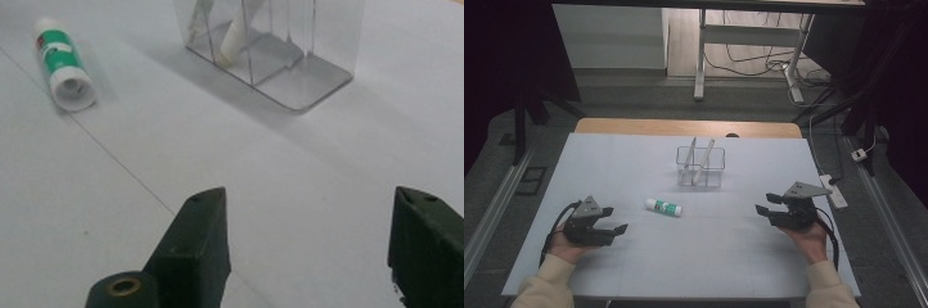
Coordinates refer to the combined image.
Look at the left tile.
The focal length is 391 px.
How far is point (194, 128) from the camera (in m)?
0.243
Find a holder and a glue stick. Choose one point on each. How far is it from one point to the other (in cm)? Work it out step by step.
Holder: at (291, 44), depth ~ 20.9 cm
Glue stick: at (61, 63), depth ~ 25.2 cm
Difference in the image plane ~ 14.8 cm
Depth difference = 25.2 - 20.9 = 4.3 cm
Straight-line distance = sqrt(difference in the image plane**2 + depth difference**2) = sqrt(14.8**2 + 4.3**2) = 15.4 cm
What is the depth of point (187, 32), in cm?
28.5
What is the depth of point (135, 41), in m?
0.312
